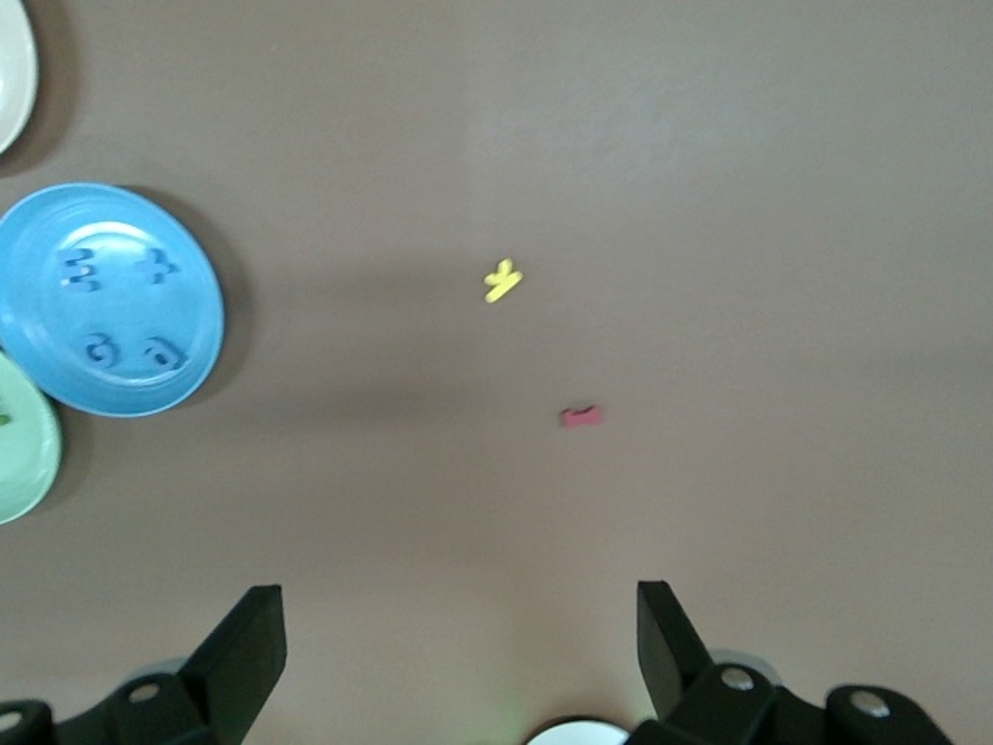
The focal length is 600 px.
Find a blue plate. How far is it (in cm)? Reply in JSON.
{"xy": [112, 309], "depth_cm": 52.2}
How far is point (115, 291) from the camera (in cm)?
51.7
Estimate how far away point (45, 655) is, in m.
0.64
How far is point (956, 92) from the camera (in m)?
0.47
